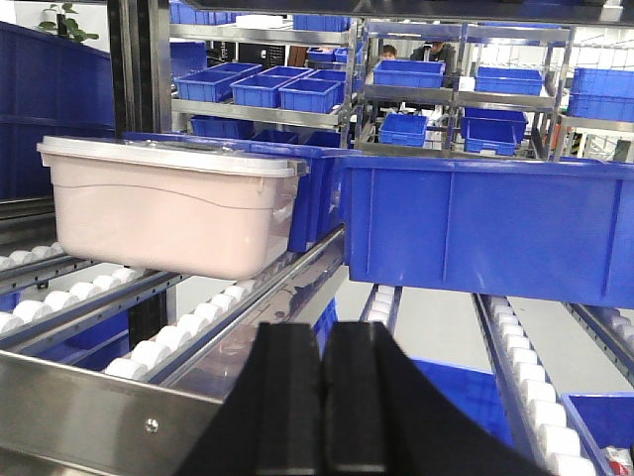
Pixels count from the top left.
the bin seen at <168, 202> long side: 29.4 cm
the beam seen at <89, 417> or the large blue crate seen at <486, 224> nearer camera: the beam
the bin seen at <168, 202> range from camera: 57.1 cm
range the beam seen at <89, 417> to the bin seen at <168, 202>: 30.0 cm
